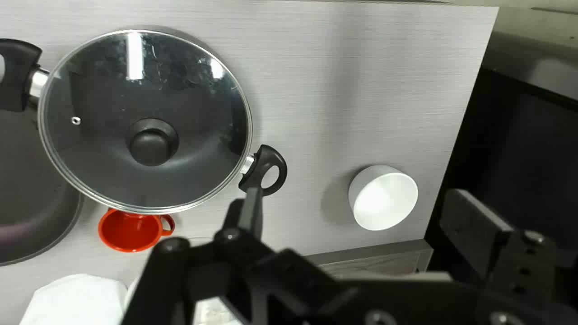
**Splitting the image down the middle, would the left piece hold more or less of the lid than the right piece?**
more

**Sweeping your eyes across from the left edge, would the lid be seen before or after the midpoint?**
before

